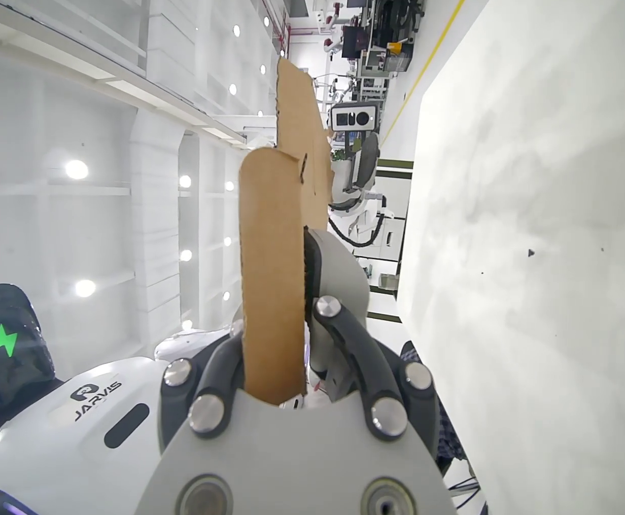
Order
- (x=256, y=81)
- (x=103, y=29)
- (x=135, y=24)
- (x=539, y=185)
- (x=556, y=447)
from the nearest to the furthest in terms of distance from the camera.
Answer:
(x=556, y=447), (x=539, y=185), (x=103, y=29), (x=135, y=24), (x=256, y=81)

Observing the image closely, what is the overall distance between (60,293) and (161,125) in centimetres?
293.0

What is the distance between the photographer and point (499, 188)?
26.8 centimetres

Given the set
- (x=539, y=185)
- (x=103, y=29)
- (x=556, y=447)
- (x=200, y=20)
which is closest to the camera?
(x=556, y=447)

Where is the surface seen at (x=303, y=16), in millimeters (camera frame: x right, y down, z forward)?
(-213, -5436, 4910)

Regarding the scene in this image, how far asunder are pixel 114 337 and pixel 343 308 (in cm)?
485.5

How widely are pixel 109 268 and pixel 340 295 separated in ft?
15.396

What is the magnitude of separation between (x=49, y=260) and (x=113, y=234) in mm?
884

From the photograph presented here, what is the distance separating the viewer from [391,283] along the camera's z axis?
1.130m

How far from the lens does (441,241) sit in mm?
423

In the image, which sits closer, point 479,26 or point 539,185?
point 539,185

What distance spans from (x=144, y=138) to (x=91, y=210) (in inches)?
53.50

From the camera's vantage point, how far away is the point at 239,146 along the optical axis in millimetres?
5022

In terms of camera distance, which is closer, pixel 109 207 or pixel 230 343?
pixel 230 343

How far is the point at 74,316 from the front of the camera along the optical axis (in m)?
3.141

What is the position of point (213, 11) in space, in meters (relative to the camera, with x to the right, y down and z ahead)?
(-1.852, -4.590, 3.981)

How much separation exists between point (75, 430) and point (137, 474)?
0.093 metres

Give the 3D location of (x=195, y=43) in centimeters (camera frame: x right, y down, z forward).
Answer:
(-206.6, -376.3, 384.3)

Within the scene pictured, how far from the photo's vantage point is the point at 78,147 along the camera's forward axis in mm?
3060

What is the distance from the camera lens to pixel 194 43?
12.542ft

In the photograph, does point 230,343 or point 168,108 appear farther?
point 168,108

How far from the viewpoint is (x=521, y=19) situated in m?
0.216

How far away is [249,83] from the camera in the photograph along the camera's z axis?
5275mm
